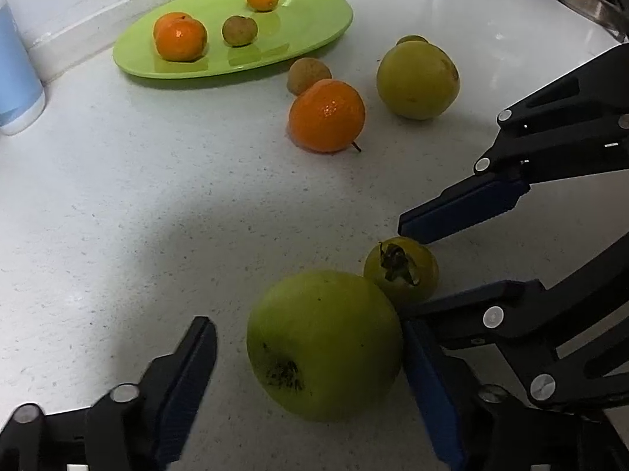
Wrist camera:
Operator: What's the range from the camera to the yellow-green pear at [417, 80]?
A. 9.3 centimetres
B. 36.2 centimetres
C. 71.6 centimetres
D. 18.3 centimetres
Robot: D
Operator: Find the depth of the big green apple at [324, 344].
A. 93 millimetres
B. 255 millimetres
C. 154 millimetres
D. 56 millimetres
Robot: A
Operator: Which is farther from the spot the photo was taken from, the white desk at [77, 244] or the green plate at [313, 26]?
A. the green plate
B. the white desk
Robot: A
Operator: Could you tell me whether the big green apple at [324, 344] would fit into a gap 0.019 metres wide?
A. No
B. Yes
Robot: A
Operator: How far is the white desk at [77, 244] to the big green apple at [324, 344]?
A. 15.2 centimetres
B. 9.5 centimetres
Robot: A
